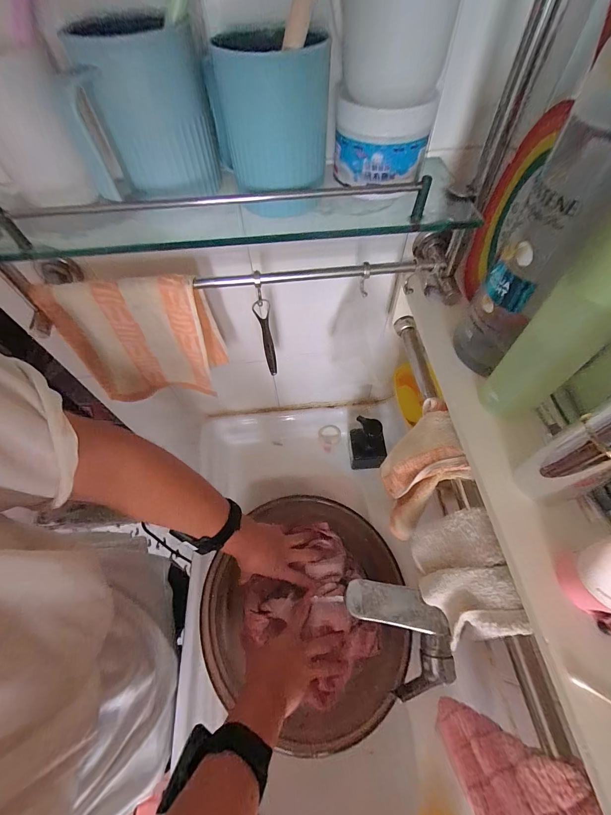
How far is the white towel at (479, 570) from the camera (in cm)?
31.6
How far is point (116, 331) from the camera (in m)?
0.402
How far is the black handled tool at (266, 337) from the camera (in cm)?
44.3
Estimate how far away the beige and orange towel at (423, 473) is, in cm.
41.1
